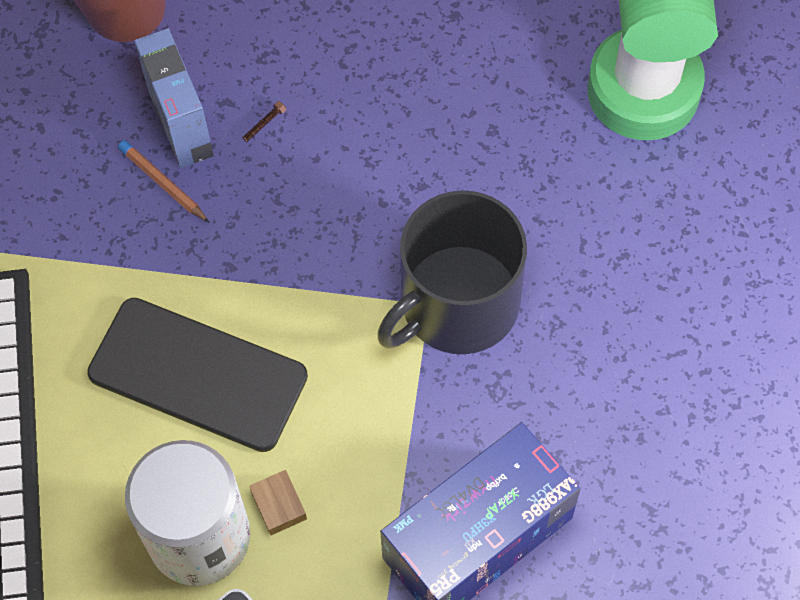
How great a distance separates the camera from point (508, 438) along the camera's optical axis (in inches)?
46.70

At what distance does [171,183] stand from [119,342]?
0.138 m

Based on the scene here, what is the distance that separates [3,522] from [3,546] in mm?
17

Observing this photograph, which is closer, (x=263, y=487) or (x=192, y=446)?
(x=192, y=446)

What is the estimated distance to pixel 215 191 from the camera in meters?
1.349

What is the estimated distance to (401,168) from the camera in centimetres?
135.5

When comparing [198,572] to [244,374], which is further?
[244,374]

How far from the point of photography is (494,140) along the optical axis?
136.4cm

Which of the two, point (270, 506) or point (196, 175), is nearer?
point (270, 506)

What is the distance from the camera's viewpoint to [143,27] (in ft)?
4.560

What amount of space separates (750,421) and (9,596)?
549 millimetres

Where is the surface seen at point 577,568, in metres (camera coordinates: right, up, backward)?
(0.126, -0.191, -1.224)

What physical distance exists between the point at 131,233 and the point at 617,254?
0.377 meters

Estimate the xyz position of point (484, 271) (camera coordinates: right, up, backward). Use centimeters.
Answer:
(6.5, 2.2, -131.3)

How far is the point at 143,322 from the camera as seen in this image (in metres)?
1.295

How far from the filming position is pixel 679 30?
48.31 inches

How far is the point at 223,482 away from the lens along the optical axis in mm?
1137
